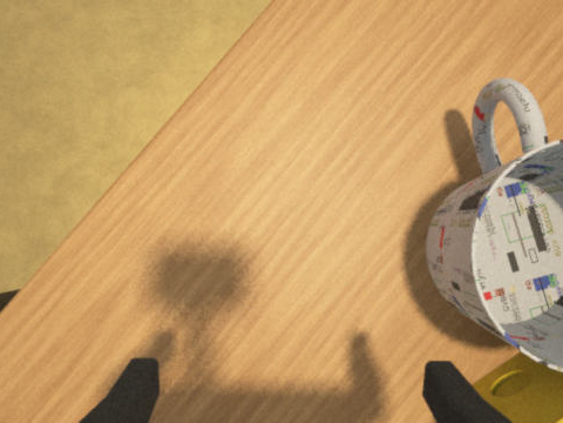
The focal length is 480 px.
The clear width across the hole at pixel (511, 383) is 2 cm.
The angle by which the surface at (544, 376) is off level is 90 degrees.
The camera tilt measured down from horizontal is 87 degrees.
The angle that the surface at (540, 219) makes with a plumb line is 90 degrees.
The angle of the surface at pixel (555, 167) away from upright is 5 degrees.
